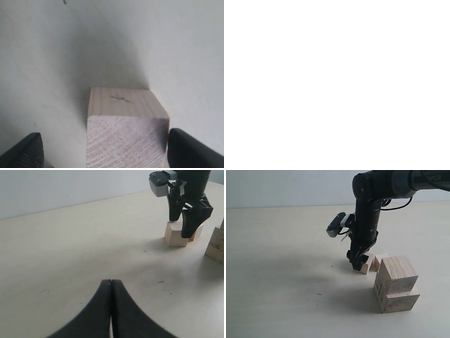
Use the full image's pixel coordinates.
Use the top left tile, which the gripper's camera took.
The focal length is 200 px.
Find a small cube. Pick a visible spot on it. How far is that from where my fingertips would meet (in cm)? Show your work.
Where the fingertips would meet: pixel (104, 146), depth: about 12.0 cm
Small cube: pixel (127, 138), depth: about 12.1 cm
Forward = object depth - fingertip depth = 12.1 - 12.0 = 0.1 cm
Right of the fingertips: about 1.4 cm
Down from the fingertips: about -0.5 cm
Straight-line distance = sqrt(forward^2 + right^2 + down^2) = sqrt(0.1^2 + 1.4^2 + (-0.5)^2) = 1.5 cm
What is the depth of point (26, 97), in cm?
16.7
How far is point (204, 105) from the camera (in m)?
0.173
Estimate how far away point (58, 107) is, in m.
0.170
